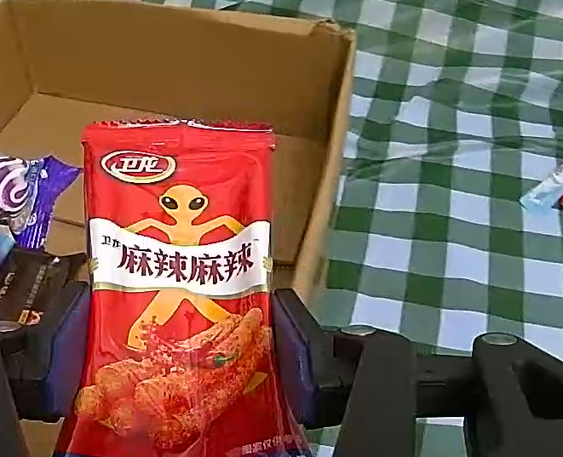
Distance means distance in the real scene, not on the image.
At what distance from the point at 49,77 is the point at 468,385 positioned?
491 millimetres

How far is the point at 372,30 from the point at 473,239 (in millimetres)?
248

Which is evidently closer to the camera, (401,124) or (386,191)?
(386,191)

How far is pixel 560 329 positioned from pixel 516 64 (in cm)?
28.1

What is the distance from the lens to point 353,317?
41.6cm

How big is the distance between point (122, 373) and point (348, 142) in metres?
0.430

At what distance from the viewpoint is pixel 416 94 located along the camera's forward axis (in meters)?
0.571

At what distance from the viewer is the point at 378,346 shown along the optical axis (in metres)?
0.095

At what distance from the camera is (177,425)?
0.119 meters

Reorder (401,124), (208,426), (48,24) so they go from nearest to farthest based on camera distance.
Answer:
(208,426) < (48,24) < (401,124)

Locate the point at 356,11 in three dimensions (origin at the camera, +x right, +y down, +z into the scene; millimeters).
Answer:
(77, -209, 596)

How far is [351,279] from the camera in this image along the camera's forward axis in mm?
440

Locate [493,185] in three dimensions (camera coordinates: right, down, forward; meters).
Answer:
(0.173, -0.031, 0.498)

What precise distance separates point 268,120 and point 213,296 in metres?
0.363

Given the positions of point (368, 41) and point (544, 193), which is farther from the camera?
point (368, 41)

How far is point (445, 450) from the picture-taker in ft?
1.128

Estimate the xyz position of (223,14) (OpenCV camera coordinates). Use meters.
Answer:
(-0.040, -0.153, 0.436)

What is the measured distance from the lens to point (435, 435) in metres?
0.351

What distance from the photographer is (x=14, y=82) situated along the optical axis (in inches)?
19.15

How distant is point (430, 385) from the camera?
0.093 meters

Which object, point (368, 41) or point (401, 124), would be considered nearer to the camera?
point (401, 124)

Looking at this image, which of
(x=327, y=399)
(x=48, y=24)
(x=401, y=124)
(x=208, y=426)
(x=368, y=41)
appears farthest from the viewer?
(x=368, y=41)

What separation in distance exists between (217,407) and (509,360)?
60 mm
